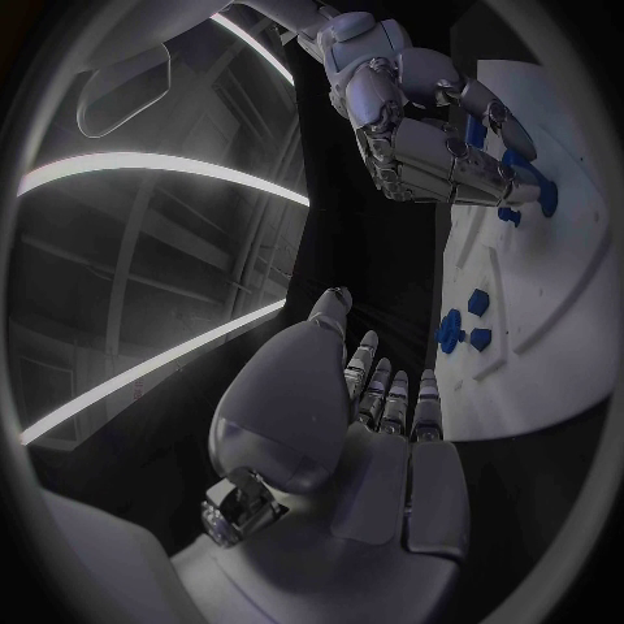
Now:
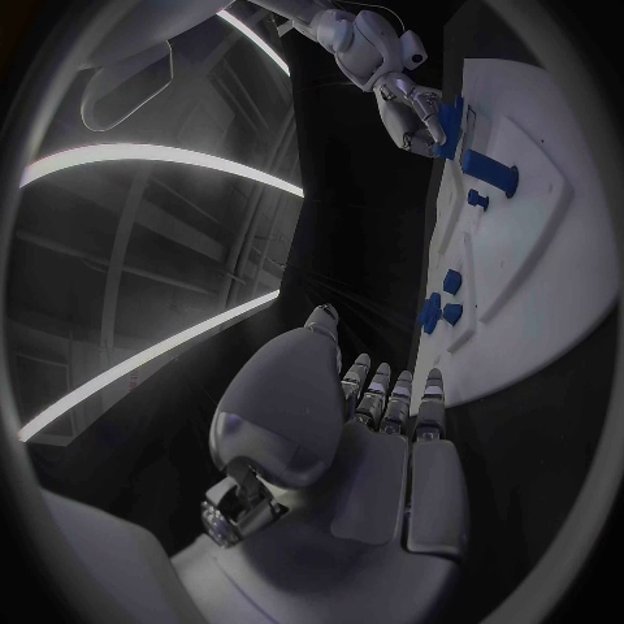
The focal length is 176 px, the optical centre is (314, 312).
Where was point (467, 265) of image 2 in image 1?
[495, 286]
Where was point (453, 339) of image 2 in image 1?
[480, 367]
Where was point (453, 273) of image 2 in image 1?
[480, 294]
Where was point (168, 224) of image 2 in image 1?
[173, 233]
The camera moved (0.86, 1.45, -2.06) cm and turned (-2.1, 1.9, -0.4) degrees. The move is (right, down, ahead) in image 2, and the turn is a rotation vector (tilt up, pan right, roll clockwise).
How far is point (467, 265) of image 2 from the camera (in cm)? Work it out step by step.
In image 1: (495, 286)
Lens distortion: too large to triangulate
Estimated depth ≈ 13.0 cm
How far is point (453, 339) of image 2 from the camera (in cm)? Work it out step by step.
In image 1: (480, 367)
Lens distortion: too large to triangulate
Estimated depth ≈ 13.4 cm
